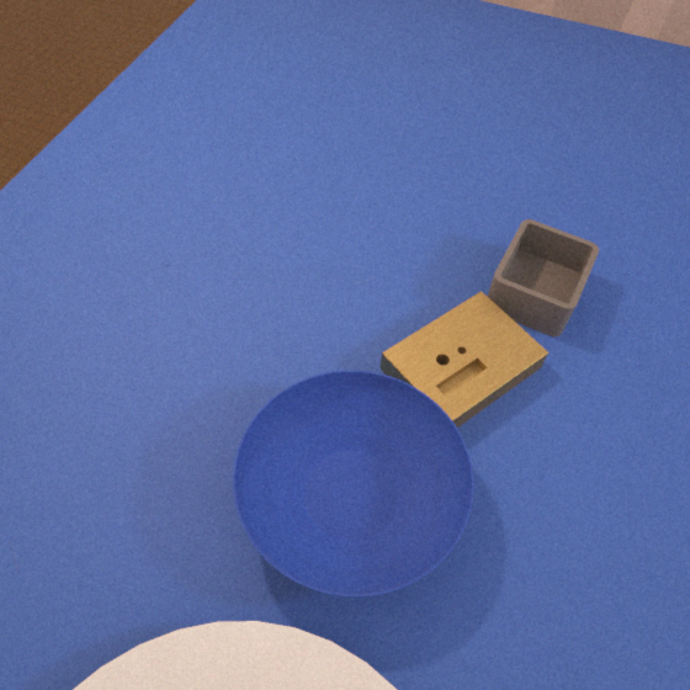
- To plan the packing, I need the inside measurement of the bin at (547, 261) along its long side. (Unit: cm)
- about 7.2 cm
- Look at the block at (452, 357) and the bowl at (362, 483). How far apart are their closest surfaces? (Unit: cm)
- about 1.2 cm
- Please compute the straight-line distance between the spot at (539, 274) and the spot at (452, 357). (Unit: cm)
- about 13.9 cm
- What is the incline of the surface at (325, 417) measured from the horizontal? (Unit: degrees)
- about 34°
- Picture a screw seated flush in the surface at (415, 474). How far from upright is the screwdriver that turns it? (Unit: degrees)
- about 30°
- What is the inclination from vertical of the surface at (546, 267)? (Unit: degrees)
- about 89°
